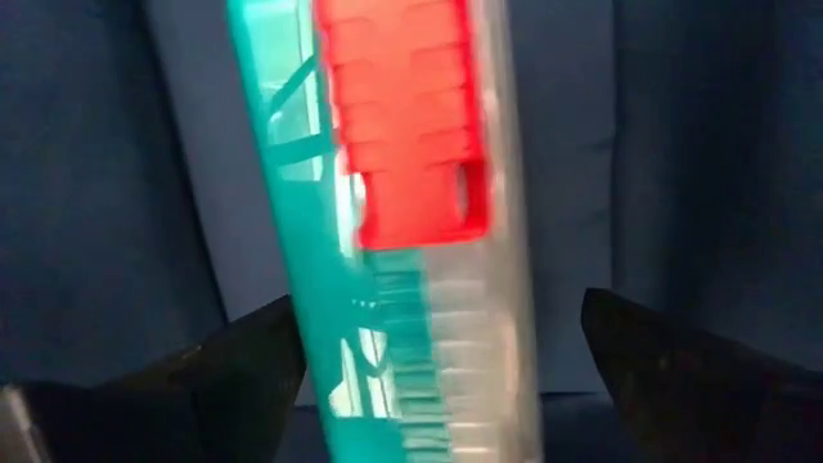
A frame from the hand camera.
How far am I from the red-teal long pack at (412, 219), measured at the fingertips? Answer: 4.6 cm
